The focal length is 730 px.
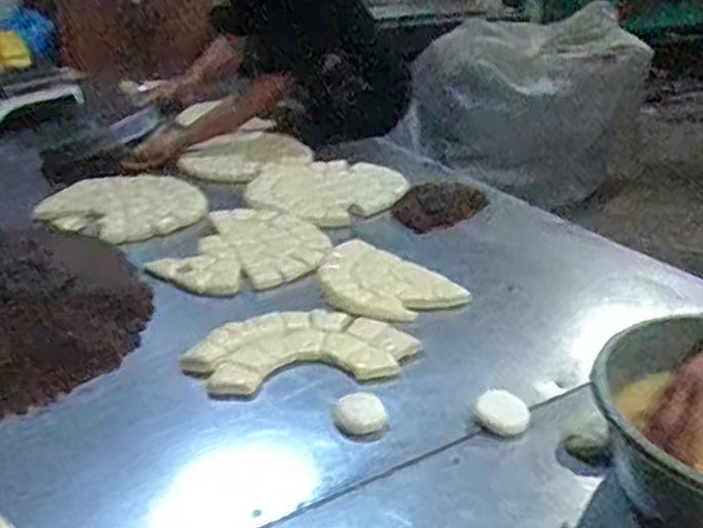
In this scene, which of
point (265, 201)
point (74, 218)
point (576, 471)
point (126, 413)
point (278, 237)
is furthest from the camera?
point (265, 201)

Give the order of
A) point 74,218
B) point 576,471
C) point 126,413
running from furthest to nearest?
point 74,218 > point 126,413 > point 576,471

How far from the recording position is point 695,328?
0.80 meters

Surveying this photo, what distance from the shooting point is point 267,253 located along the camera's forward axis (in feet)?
4.14

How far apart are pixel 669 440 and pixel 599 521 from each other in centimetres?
11.6

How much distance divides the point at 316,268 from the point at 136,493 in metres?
0.55

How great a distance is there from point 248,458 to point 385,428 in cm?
15.8

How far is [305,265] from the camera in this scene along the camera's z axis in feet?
4.10

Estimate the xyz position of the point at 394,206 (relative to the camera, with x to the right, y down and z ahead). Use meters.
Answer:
(0.088, -0.118, 1.494)

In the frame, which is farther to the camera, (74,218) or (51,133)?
(51,133)

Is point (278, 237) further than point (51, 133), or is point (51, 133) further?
point (51, 133)

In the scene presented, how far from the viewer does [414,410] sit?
866 mm

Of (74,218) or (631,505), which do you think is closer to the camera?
(631,505)

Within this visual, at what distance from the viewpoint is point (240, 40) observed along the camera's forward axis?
6.120 ft

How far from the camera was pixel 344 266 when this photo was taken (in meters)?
1.20

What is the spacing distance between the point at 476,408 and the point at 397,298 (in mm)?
290

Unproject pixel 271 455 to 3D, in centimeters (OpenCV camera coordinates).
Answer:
(-8.9, 21.4, 81.2)

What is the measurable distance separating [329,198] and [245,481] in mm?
784

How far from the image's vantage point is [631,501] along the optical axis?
2.339 ft

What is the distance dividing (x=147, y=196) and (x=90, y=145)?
0.26 m

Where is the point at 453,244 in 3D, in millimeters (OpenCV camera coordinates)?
(191, -36, 1369)

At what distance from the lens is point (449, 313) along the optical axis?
3.550 ft

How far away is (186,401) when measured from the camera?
900mm
